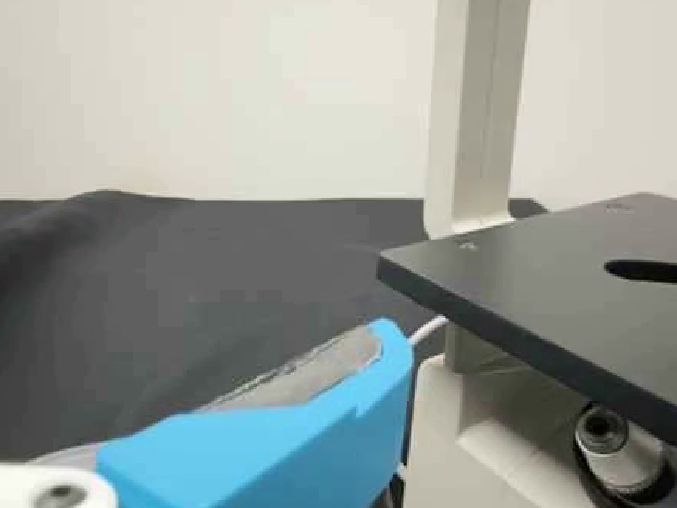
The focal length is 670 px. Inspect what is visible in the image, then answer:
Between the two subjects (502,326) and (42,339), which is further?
(42,339)

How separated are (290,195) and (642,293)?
975 mm

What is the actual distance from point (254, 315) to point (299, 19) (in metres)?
0.574

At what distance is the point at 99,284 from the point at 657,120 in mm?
890

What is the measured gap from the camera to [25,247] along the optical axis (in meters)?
0.837

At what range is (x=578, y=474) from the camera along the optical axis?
0.304m

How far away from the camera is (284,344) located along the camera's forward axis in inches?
26.46

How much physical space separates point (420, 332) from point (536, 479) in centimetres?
15.8

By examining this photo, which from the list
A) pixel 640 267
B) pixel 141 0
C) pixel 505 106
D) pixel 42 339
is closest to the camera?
pixel 640 267

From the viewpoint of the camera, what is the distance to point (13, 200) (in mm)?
1220

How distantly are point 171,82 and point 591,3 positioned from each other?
26.81 inches

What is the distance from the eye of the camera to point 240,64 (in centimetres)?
112.5

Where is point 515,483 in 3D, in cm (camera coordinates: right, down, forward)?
(8.0, 10.5, 31.5)

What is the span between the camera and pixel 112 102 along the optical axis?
45.56 inches

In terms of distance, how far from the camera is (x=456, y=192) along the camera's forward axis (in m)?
0.376

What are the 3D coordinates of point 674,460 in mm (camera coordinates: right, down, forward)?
(130, 80, 272)

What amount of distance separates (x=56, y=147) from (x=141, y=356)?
0.696 metres

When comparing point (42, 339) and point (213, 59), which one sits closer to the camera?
point (42, 339)

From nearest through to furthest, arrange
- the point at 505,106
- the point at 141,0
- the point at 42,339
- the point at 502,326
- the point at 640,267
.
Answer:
the point at 502,326, the point at 640,267, the point at 505,106, the point at 42,339, the point at 141,0

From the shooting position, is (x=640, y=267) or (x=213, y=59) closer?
(x=640, y=267)

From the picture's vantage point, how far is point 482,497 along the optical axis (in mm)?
334

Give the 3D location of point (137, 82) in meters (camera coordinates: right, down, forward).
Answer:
(-0.345, -0.294, 1.143)

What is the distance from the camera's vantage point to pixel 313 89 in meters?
1.136
